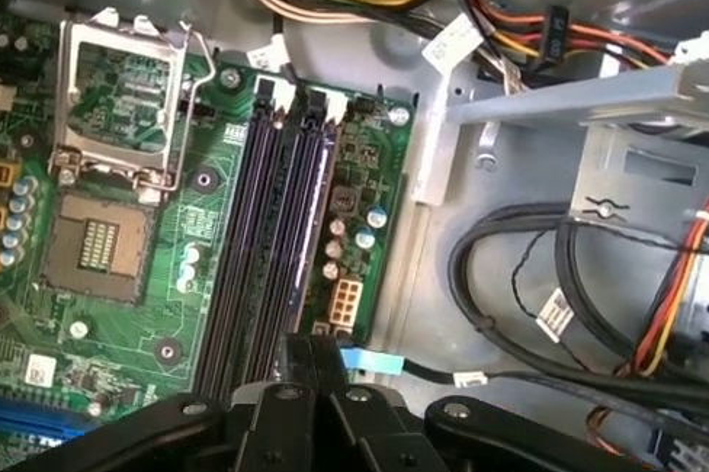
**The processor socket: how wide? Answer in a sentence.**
A grasp on the processor socket requires a jaw opening of about 1.6 inches.

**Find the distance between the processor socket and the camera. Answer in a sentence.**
The estimated depth of the processor socket from the camera is 9.4 inches.

